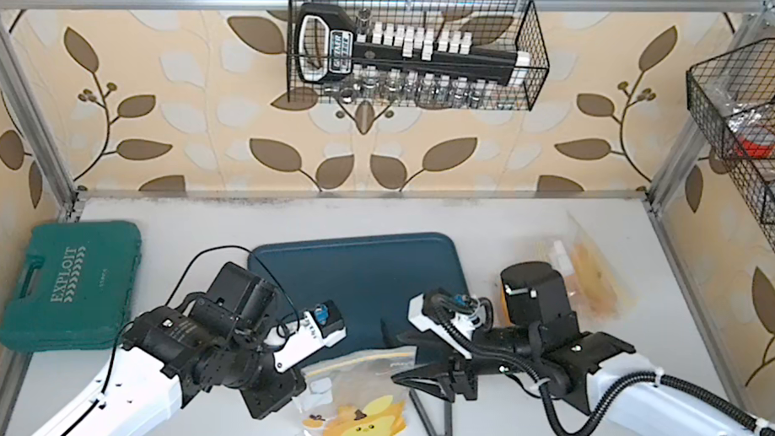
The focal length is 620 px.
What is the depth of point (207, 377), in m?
0.558
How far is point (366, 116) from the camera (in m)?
1.130
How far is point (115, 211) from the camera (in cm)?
122.8
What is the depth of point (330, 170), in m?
1.230
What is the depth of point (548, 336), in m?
0.677
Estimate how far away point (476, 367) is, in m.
0.736
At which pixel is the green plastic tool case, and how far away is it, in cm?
(73, 294), 102.2 cm
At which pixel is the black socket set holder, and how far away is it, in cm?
(330, 45), 86.0 cm
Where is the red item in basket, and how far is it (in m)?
(759, 152), 0.833 m
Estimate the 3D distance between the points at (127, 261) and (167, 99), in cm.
29.6
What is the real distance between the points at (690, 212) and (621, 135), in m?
0.205
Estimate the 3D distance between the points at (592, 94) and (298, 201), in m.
0.569
